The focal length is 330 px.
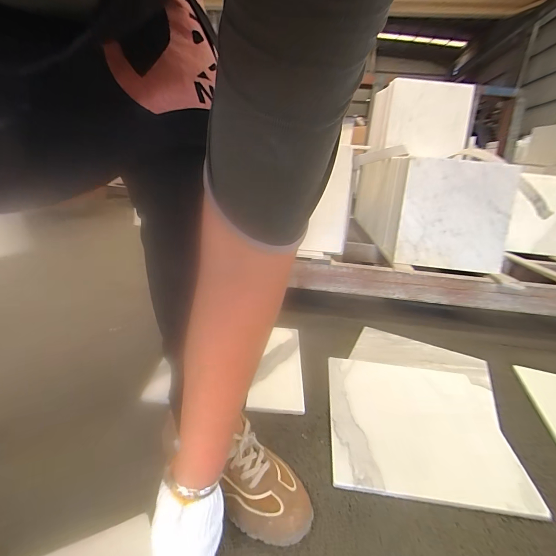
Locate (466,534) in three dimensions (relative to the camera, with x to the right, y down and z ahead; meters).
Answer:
(0.247, 0.337, 0.442)

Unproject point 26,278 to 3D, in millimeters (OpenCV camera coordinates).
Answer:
(-504, 1, 663)

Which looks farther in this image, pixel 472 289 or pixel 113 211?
pixel 472 289

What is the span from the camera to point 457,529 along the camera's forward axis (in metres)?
0.45

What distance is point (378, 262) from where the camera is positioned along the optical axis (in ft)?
3.89

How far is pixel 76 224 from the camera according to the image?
0.73 m

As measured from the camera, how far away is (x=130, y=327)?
70.1 cm

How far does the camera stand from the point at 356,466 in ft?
1.68

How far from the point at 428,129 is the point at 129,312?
113.4cm

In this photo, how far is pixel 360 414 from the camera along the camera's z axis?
0.61 metres

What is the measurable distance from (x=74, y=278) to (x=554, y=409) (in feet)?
3.39

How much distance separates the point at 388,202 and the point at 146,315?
2.738 feet

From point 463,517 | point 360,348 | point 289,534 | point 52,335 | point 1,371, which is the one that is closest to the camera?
point 289,534

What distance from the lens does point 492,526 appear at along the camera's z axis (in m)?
0.45

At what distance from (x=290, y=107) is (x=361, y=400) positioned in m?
0.59

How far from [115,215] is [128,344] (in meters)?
0.30

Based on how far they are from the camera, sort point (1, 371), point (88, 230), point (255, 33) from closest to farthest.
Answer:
1. point (255, 33)
2. point (1, 371)
3. point (88, 230)

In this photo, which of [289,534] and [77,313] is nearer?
[289,534]

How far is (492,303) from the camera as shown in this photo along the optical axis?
85.2 centimetres

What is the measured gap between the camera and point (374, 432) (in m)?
0.59

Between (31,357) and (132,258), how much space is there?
0.877 ft

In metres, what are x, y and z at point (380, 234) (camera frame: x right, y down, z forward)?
(0.355, -0.151, 1.145)

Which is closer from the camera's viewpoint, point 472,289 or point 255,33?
point 255,33
